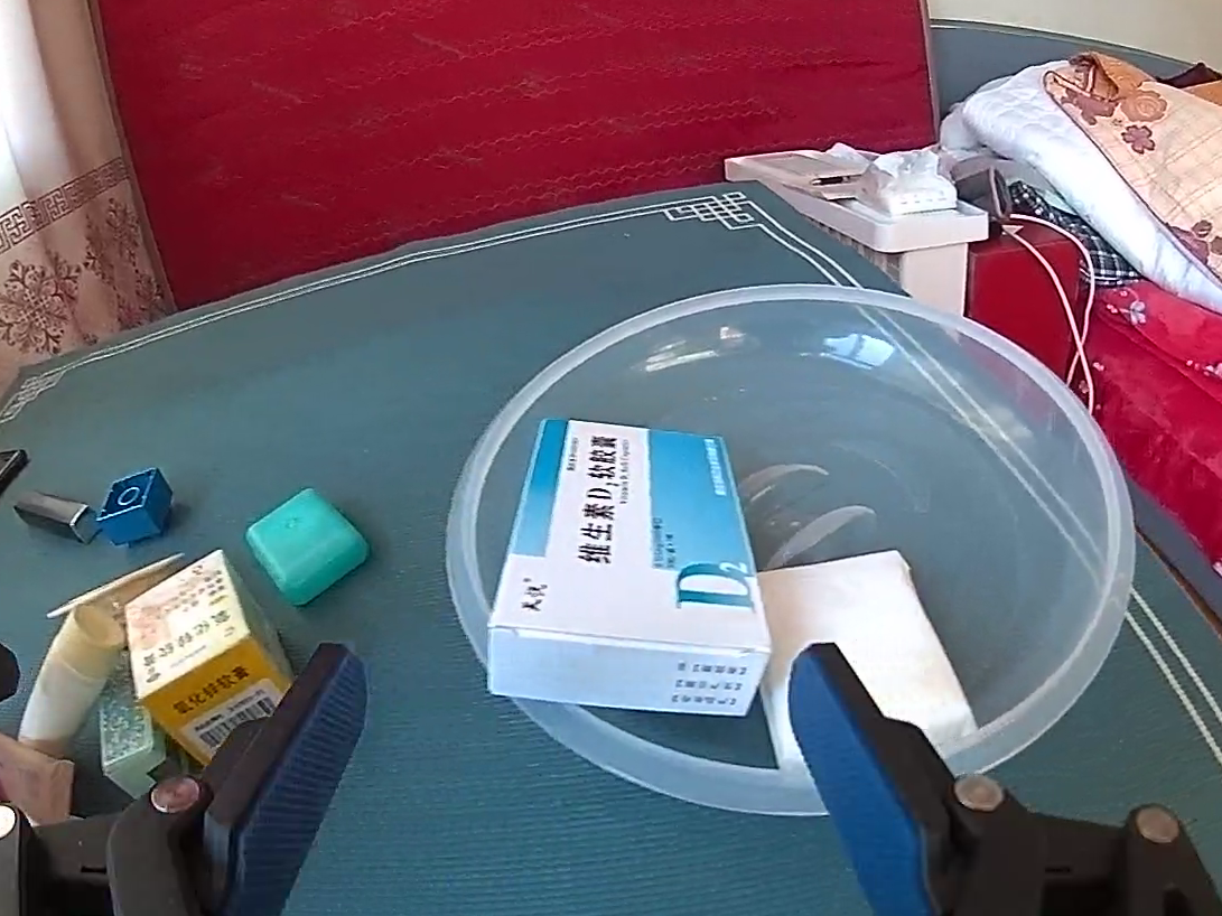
1. To centre the yellow box near (211,665) by trimming the frame, which side should I trim, left or right?
Right.
2. If air were blown at the yellow box near (211,665) from the outside inward toward the photo's middle, which way would the yellow box near (211,665) be pushed, left or right?
Right.
